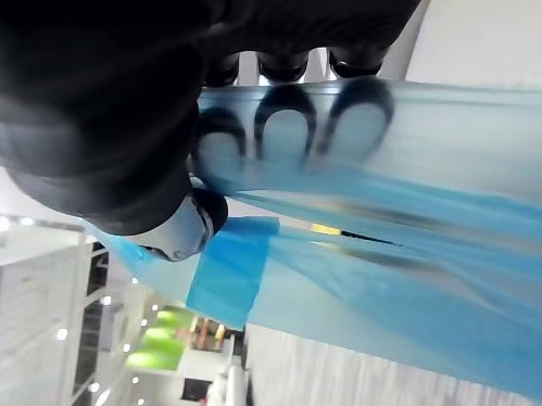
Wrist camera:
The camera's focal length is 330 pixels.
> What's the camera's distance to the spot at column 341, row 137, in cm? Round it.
I'd say 9 cm.
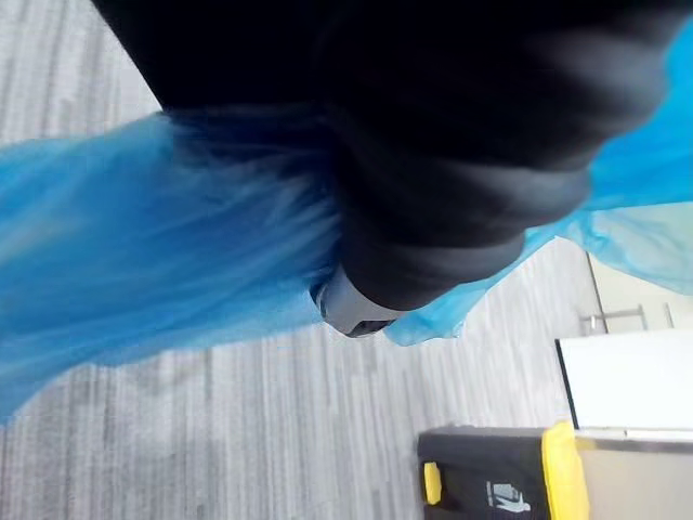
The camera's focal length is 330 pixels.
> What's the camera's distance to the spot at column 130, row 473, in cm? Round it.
I'd say 55 cm.
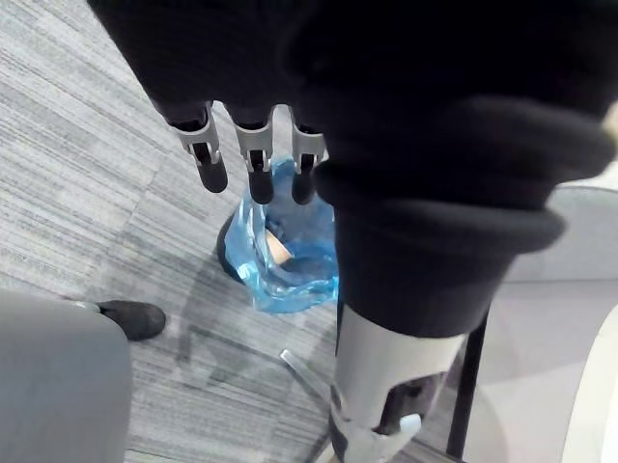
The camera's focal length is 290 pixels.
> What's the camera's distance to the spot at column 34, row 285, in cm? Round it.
I'd say 46 cm.
